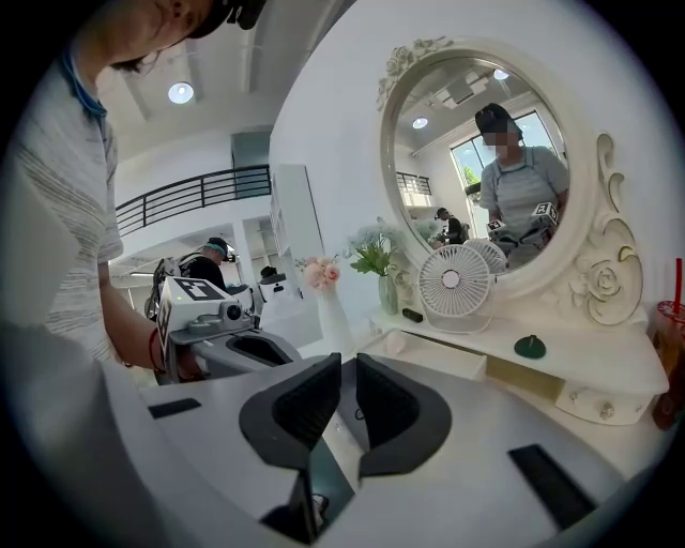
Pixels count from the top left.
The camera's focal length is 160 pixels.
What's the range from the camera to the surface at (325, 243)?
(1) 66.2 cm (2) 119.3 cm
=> (2) 119.3 cm
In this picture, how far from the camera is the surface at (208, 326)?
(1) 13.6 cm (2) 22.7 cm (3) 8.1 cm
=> (1) 13.6 cm
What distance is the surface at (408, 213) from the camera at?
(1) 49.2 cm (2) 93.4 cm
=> (1) 49.2 cm
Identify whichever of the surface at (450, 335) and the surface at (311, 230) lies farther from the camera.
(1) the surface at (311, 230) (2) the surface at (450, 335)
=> (1) the surface at (311, 230)
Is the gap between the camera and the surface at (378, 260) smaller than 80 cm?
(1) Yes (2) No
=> (1) Yes
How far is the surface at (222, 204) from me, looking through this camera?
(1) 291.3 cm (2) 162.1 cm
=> (1) 291.3 cm
